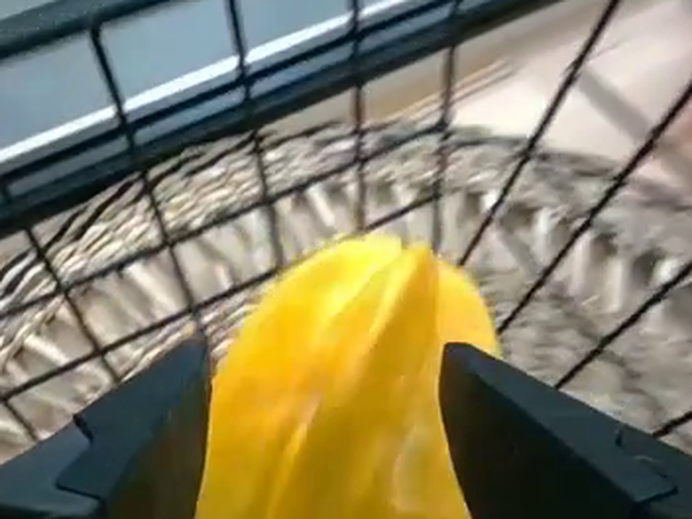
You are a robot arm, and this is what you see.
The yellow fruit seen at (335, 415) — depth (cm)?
About 13.5 cm
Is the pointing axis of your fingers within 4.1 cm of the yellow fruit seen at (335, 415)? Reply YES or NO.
YES
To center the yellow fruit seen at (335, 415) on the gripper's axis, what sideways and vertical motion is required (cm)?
Right: 0.2 cm, down: 2.1 cm
